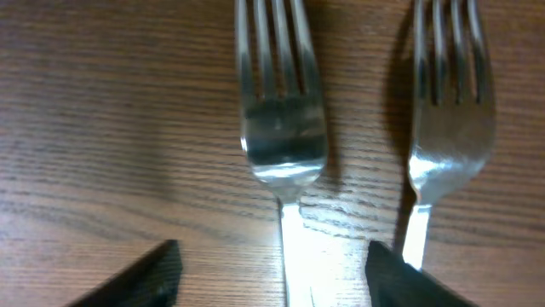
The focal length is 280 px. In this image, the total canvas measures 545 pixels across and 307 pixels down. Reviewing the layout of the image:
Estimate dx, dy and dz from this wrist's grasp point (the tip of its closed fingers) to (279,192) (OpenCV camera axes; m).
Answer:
(0.004, -0.020, 0.006)

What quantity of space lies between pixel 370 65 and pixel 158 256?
94 mm

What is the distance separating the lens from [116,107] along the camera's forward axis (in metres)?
0.10

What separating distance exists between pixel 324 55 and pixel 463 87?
4.7 cm

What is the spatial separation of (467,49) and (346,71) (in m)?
0.04

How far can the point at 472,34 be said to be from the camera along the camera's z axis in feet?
0.30

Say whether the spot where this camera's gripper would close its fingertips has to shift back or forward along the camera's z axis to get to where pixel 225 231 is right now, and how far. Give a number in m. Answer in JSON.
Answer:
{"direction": "forward", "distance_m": 0.027}

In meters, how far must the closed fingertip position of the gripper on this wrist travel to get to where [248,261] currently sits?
0.04

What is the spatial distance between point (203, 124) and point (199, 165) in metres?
0.02

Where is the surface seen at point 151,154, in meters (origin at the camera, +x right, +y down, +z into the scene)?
(-0.046, 0.001, 0.107)

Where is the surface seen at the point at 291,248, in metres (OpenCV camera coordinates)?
(0.010, 0.042, 0.122)

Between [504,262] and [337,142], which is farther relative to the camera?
[504,262]

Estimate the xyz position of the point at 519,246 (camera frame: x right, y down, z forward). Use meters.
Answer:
(0.120, 0.045, 0.132)

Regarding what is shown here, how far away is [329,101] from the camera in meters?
0.10

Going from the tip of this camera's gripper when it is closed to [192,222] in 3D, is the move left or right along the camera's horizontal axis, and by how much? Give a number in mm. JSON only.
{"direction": "left", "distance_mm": 33}

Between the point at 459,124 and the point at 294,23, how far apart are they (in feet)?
0.21

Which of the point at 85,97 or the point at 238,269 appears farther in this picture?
the point at 238,269

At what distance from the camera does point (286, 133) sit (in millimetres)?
87

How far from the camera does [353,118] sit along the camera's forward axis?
0.348 ft

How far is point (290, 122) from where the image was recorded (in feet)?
0.28

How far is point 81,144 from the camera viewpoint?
0.10 metres

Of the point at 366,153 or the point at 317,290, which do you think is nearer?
the point at 366,153

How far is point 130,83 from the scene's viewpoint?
0.10 metres

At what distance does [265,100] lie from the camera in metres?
0.09

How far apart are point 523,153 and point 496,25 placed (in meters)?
0.06
